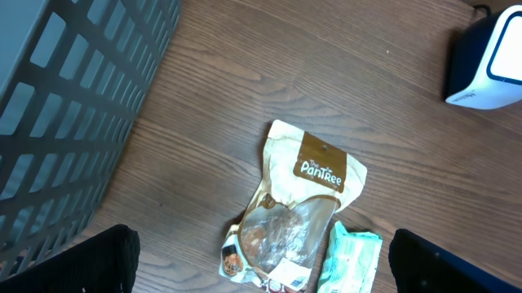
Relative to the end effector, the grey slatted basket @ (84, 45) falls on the left.
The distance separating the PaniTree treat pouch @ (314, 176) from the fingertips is 24.5 centimetres.
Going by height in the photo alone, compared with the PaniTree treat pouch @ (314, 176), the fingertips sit lower.
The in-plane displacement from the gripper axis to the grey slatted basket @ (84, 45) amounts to 11.1 centimetres left and 5.7 centimetres up.
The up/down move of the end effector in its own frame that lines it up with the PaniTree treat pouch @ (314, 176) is 10.6 centimetres down.
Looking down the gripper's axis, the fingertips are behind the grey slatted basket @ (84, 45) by 10.4 centimetres.
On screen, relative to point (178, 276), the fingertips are higher.
